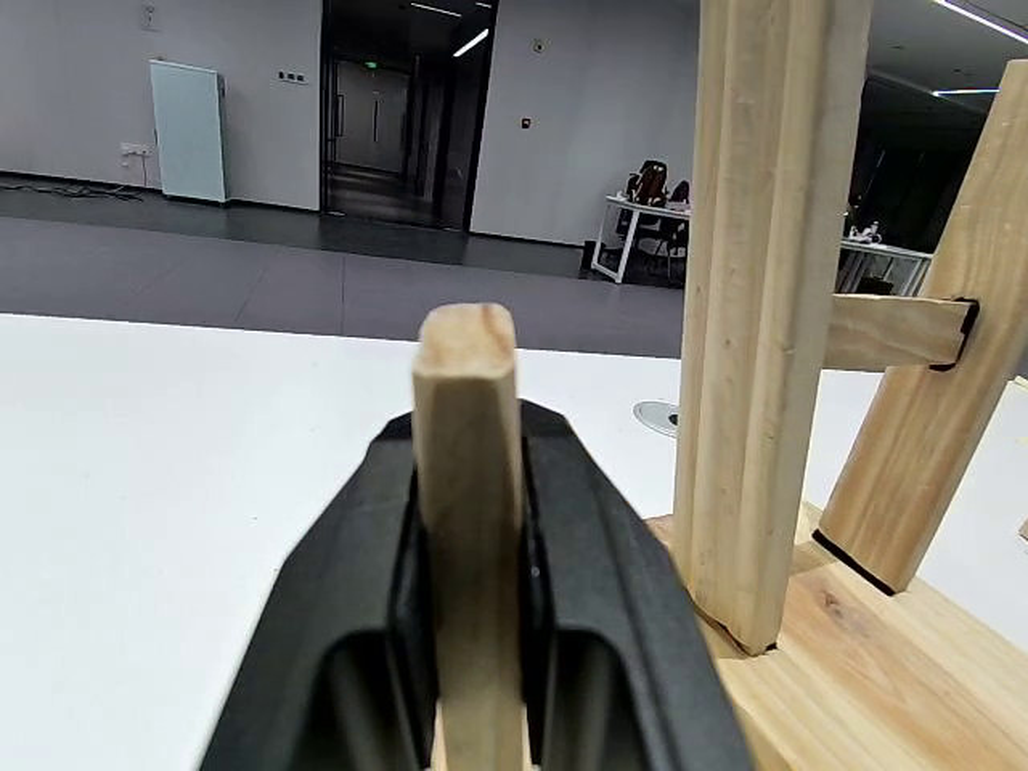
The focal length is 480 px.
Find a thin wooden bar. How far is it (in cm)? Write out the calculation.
Pixel: (468, 484)
Opposite edges: (428, 540), (521, 535)
Size in pixels = sqrt((521 - 428)**2 + (540 - 535)**2) = 93 px
True size ~ 1.3 cm
Distance = focal length * true size / size in pixels = 480 * 1.3 / 93 = 6.7 cm
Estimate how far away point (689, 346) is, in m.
0.142
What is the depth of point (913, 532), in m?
0.190
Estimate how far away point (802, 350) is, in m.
0.121
